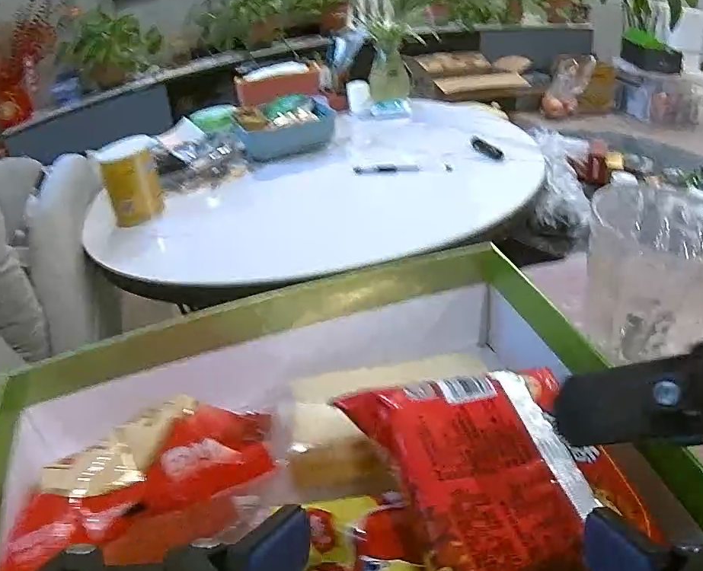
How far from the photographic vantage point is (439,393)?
0.206m

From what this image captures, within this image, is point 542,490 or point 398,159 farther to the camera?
point 398,159

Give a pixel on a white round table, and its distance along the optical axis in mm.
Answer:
(321, 208), 788 mm

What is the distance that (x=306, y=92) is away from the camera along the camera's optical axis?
116.6cm

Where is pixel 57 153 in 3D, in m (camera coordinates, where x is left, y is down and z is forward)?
(1.190, -0.567, 2.045)

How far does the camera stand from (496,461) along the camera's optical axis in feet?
0.594

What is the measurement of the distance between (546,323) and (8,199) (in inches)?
26.51

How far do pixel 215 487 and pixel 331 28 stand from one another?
241.3cm

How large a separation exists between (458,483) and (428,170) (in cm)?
73.7

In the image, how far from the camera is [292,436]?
0.213 metres

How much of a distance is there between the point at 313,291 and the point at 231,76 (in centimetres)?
215.0

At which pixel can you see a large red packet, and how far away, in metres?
(482, 482), 0.173 metres

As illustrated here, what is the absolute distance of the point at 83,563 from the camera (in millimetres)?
83

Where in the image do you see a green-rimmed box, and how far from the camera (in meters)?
(231,319), 0.287 meters

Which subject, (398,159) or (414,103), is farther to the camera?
(414,103)

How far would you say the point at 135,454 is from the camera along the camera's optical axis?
0.198 meters

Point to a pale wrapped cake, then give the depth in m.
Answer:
(330, 451), 0.211 m

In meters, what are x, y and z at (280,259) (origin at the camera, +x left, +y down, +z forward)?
(0.085, -0.032, 0.680)

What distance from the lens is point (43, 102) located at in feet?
6.679

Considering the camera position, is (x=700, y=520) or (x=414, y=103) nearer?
(x=700, y=520)

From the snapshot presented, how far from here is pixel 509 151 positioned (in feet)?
3.014
